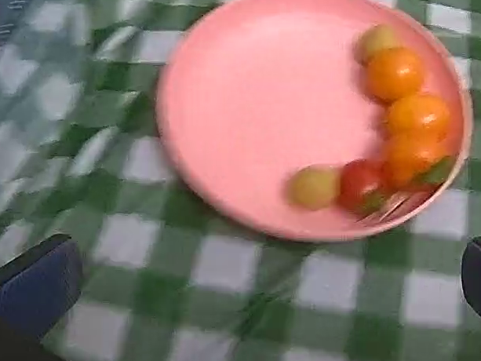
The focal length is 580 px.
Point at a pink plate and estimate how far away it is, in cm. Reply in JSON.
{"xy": [262, 94], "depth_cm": 38.8}
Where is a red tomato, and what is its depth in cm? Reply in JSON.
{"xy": [362, 193], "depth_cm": 32.7}
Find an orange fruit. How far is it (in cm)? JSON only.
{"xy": [393, 73], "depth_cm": 37.3}
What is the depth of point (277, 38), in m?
0.414
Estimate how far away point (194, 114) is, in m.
0.368
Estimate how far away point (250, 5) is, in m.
0.414
